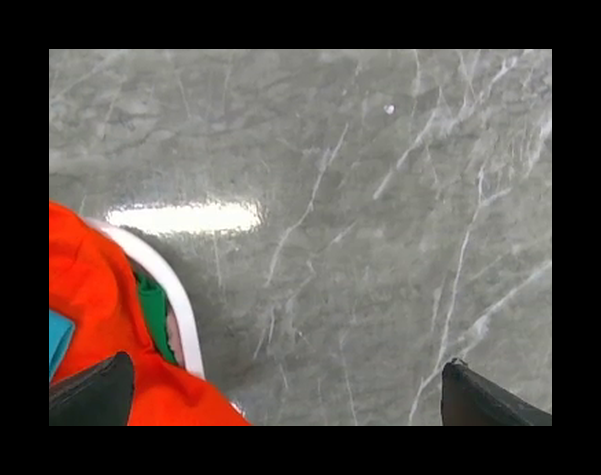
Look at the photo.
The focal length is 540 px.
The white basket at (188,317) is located 17.1 cm from the end effector's fingertips.
